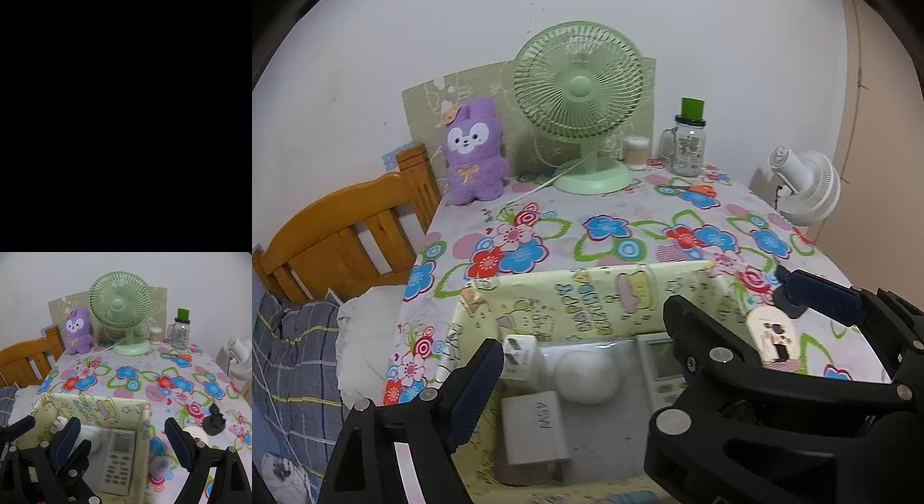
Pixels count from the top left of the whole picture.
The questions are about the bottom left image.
1. For this photo, is the surface at column 153, row 362 or the surface at column 190, row 449 closer to the camera? Tell me briefly.
It's the surface at column 190, row 449.
2. depth of the tablecloth seen at column 163, row 369
(in inches) Tell me briefly.
Roughly 15.7 inches.
3. What depth would a depth sensor at the camera report for the surface at column 187, row 442? (in inches) Tell me briefly.
Around 2.7 inches.
4. What's the length of the vector from the surface at column 64, row 452 to the surface at column 153, row 362? (in inches) Tell me briefly.
Estimated: 16.0 inches.
5. the depth at the surface at column 26, row 355? (in inches) Tell me briefly.
Around 22.1 inches.
6. Tell me how far it is between the surface at column 24, row 411 and the tablecloth seen at column 163, row 369. (in inches) Tell me briefly.
Roughly 22.0 inches in a straight line.
